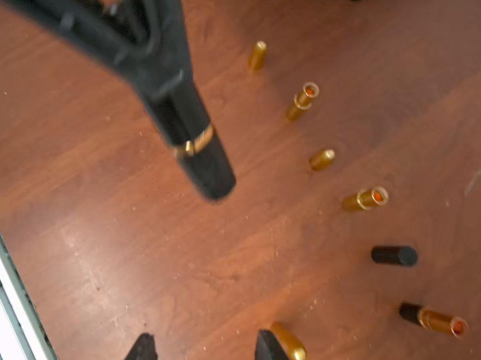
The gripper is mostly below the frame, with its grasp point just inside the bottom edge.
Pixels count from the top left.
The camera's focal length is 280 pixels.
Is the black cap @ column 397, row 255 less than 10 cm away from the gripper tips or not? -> no
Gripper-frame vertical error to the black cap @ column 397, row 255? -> down 9.6 cm
